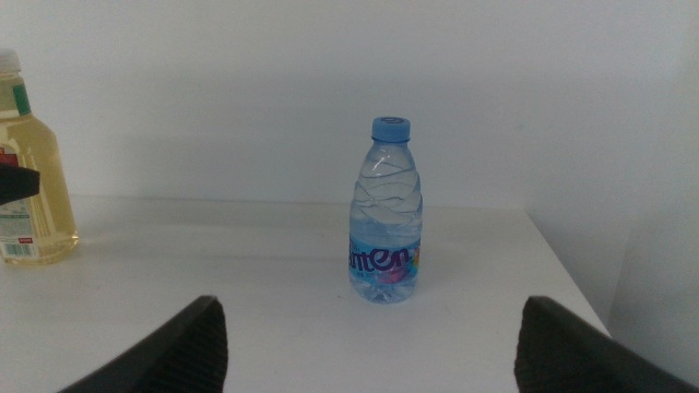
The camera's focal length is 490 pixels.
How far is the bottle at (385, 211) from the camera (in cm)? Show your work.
Actual span ≈ 16.9 cm
Opposite edges: (383, 303), (389, 117)
Apparent span = √((389 − 383)² + (303 − 117)²) = 186 px
Distance = focal length × actual span / apparent span = 490 × 16.9 / 186 = 44.5 cm
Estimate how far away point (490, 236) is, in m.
0.601
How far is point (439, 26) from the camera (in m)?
0.586
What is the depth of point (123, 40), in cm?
60.6
